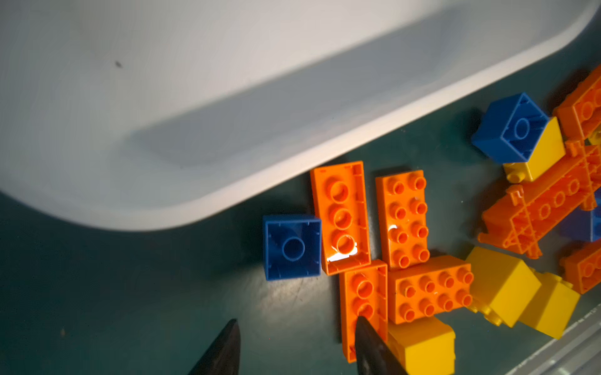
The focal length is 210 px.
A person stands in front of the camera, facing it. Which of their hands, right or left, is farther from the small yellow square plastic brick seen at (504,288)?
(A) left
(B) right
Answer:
B
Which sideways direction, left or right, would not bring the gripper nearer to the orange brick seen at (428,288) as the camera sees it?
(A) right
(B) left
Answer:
B
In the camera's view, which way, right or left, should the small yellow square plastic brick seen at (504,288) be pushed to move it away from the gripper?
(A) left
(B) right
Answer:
B
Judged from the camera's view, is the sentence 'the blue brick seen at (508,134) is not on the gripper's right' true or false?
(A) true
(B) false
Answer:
B
